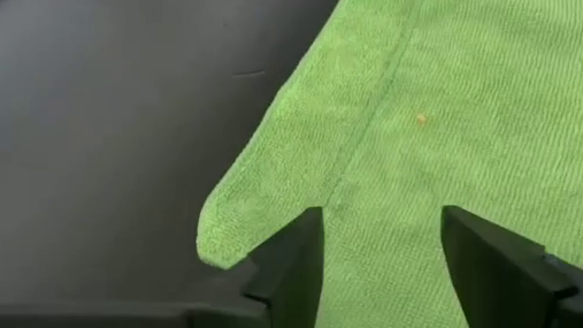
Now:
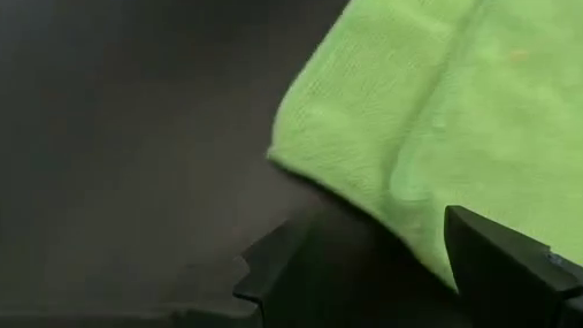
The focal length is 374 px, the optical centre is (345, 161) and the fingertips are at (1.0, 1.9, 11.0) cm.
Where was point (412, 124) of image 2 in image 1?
[315, 205]
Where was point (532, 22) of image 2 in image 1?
[437, 83]
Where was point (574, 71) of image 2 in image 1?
[487, 121]
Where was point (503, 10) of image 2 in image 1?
[405, 80]
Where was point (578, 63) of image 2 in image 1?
[492, 112]
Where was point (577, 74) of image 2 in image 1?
[491, 123]
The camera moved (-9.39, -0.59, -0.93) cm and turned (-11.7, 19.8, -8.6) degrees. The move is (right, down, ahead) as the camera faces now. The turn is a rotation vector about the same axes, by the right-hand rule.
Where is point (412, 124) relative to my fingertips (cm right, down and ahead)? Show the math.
Match in image 1: (315, 205)
Lens distortion: small
Without the rotation = (315, 205) rotated by (11.7, -19.8, 8.6) degrees = (175, 112)
Parallax in x = 175 - 412 = -237 px
Pixels from centre = 175 - 345 = -170 px
Depth = (focal length * move right - pixels from centre * move ahead) / parallax = (374 * (-9.39) - (-170) * (-0.93)) / (-237) = (-3511.86 - 158.1) / (-237) = -3669.96 / (-237) = 15.5 cm
Right of the camera = (x - centre x) * depth / focal length = (412 - 345) * 15.5 / 374 = 2.8 cm
Down from the camera = (y - centre y) * depth / focal length = (124 - 161) * 15.5 / 374 = -1.5 cm
From the fingertips = (right, down, depth) - fingertips = (2.8, -1.5, 15.5) - (1.0, 1.9, 11.0) = (1.8, -3.4, 4.5) cm
Is that point where the fingertips would close? no
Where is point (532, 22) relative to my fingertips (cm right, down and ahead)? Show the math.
Match in image 1: (437, 83)
Lens distortion: small
Without the rotation = (437, 83) rotated by (11.7, -19.8, 8.6) degrees = (324, 8)
Parallax in x = 324 - 532 = -208 px
Pixels from centre = 324 - 345 = -21 px
Depth = (focal length * move right - pixels from centre * move ahead) / parallax = (374 * (-9.39) - (-21) * (-0.93)) / (-208) = (-3511.86 - 19.53) / (-208) = -3531.39 / (-208) = 17.0 cm
Right of the camera = (x - centre x) * depth / focal length = (532 - 345) * 17.0 / 374 = 8.5 cm
Down from the camera = (y - centre y) * depth / focal length = (22 - 161) * 17.0 / 374 = -6.3 cm
From the fingertips = (right, down, depth) - fingertips = (8.5, -6.3, 17.0) - (1.0, 1.9, 11.0) = (7.5, -8.2, 6.0) cm
Is that point where the fingertips would close? no
